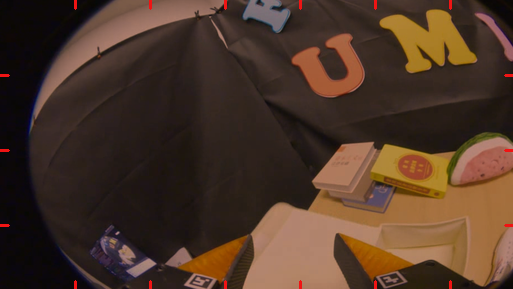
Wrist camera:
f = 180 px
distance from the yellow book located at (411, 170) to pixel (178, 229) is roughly 1.066 metres
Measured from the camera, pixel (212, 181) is 0.859 metres away.
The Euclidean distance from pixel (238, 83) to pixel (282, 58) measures 0.279 metres.
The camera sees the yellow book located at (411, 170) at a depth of 0.404 metres.
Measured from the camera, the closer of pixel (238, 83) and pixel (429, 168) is pixel (429, 168).
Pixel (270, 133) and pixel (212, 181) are 0.421 metres apart.
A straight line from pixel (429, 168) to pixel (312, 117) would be 0.641 metres long.
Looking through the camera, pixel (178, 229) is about 0.770 metres away.
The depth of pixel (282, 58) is 0.842 metres.
